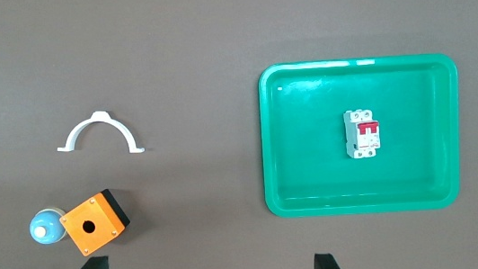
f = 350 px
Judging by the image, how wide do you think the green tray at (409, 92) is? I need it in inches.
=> ~12.9 in
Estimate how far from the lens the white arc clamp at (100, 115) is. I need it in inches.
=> ~24.0 in
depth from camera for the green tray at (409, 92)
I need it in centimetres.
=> ~60.4 cm
